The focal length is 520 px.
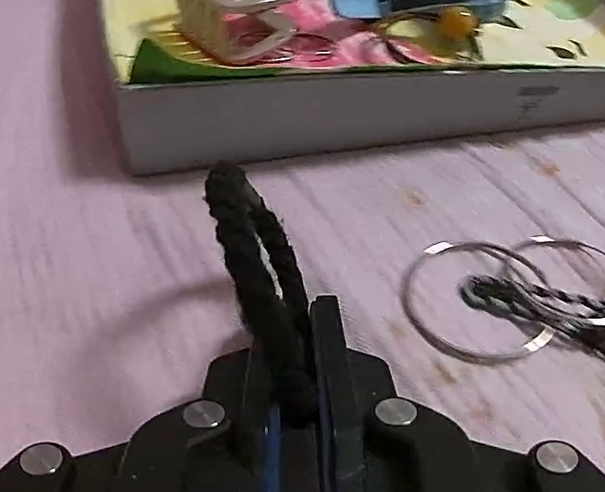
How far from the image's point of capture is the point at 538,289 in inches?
5.68

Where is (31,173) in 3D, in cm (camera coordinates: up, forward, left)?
(2.2, 15.7, 9.0)

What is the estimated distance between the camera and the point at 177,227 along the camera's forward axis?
0.490ft

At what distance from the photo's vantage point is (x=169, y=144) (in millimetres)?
157

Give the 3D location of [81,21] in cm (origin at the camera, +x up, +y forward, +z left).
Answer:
(11.1, 23.1, 11.3)

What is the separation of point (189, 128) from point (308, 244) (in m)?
0.051

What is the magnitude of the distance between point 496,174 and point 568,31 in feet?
0.689

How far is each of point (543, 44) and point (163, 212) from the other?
0.263 metres

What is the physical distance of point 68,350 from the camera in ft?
0.385

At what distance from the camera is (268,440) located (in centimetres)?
7.7

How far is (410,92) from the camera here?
0.172m

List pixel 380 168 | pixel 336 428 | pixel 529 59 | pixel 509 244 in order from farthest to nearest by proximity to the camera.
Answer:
pixel 529 59 > pixel 380 168 > pixel 509 244 > pixel 336 428

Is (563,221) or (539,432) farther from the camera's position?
(563,221)

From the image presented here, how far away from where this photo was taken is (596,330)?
0.135 meters

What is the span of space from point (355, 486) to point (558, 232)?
0.135m

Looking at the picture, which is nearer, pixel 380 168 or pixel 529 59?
pixel 380 168

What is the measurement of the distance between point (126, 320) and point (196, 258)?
0.090 feet

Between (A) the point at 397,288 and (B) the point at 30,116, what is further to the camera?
(B) the point at 30,116

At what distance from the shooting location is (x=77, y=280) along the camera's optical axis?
5.19 inches

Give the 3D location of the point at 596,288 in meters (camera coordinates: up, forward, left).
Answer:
(-0.016, 0.151, -0.095)

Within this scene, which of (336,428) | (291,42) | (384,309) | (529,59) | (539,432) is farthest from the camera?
(529,59)

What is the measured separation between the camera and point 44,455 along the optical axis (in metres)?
0.066
